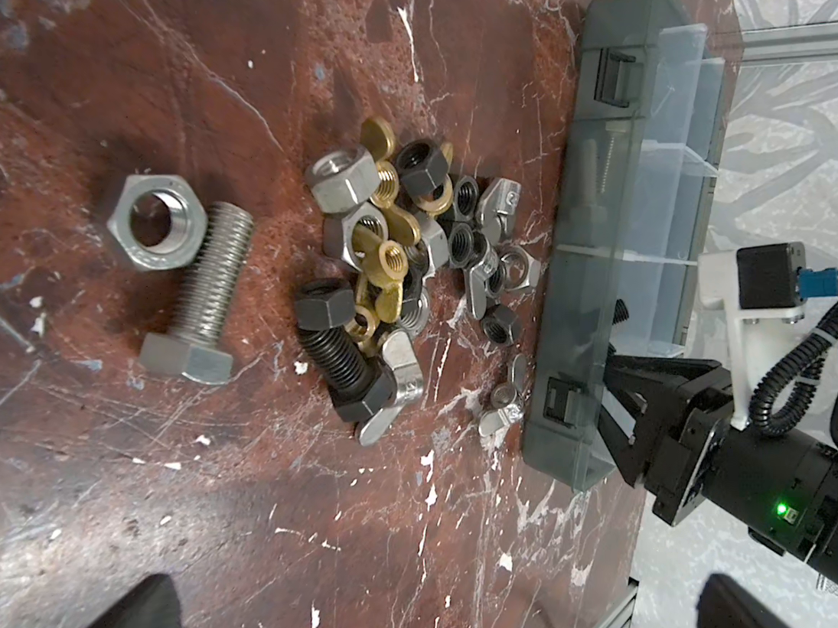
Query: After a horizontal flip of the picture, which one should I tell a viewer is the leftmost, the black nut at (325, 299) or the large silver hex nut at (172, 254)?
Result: The black nut
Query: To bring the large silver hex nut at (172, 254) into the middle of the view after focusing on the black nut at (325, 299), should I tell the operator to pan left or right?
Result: Left
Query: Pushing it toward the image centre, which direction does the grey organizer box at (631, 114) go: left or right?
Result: Left
